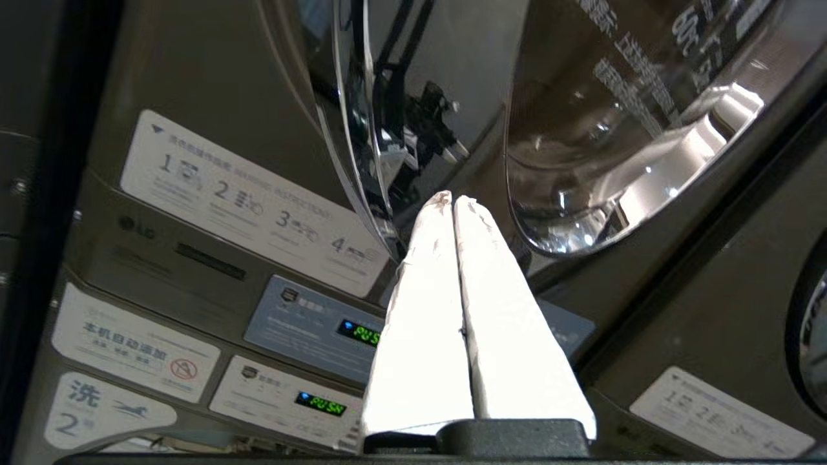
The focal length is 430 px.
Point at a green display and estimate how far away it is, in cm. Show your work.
Location: (311, 401)
Opposite edges: (297, 396), (344, 412)
Span in the image = √((344 - 297)² + (412 - 396)²) = 50 px
Actual span ≈ 6.8 cm
Depth = focal length · actual span / span in the image = 430 · 6.8 / 50 = 58.5 cm
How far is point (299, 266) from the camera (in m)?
0.478
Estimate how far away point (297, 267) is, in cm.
47.8
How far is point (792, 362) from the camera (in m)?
0.567
